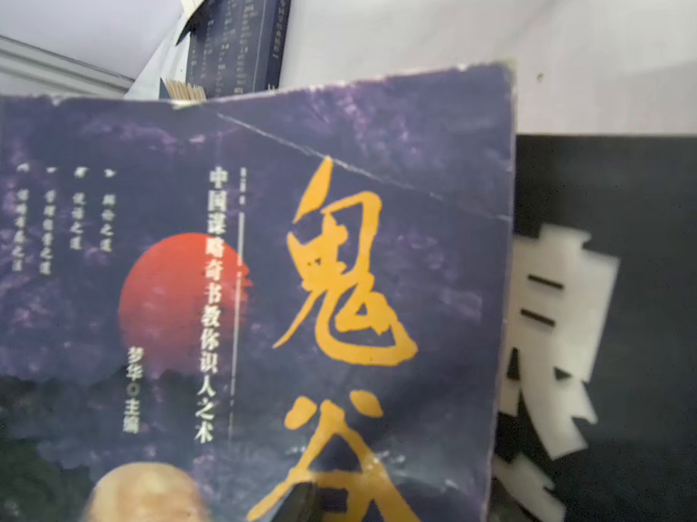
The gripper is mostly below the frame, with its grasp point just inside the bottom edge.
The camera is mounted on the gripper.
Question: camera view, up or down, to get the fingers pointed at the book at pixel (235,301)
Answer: Up.

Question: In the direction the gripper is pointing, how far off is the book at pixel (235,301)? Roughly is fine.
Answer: Around 2 cm forward.

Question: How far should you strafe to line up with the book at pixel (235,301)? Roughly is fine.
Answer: About 4 cm left.

